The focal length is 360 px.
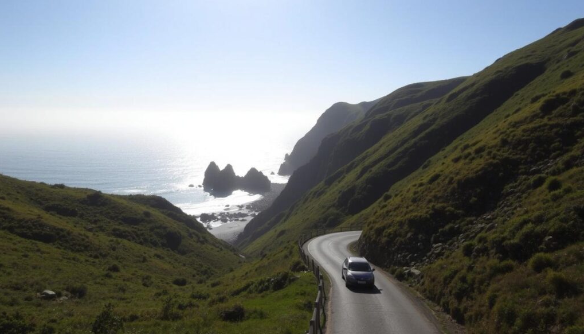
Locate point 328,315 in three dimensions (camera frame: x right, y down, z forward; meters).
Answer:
(1.64, 6.76, 16.31)

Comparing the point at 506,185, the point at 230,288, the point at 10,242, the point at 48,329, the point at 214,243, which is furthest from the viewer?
the point at 214,243

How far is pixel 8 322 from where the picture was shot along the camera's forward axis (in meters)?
16.7

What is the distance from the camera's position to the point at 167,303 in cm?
2155

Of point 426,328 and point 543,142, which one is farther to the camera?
point 543,142

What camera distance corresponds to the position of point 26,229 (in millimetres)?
39597

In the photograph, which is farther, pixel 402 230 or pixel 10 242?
pixel 10 242

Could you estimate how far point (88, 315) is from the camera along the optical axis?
2089cm

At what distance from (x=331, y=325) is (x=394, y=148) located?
67.9 metres

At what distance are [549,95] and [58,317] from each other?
129 feet

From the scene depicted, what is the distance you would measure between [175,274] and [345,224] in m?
30.0

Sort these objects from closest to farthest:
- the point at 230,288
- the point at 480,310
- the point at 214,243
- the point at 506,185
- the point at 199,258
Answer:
1. the point at 480,310
2. the point at 506,185
3. the point at 230,288
4. the point at 199,258
5. the point at 214,243

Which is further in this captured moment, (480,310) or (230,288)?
(230,288)

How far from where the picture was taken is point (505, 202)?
863 inches

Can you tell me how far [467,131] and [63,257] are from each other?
2350 inches

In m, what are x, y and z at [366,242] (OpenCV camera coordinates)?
(6.73, 6.81, 32.44)

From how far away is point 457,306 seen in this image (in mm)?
15953

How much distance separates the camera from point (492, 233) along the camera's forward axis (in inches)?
738

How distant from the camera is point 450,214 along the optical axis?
2472 cm

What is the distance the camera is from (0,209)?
4197 cm

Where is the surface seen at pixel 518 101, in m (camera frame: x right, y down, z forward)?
(33.59, -9.65, 53.31)

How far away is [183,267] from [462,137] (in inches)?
1856

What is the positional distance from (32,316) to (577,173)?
2980 centimetres
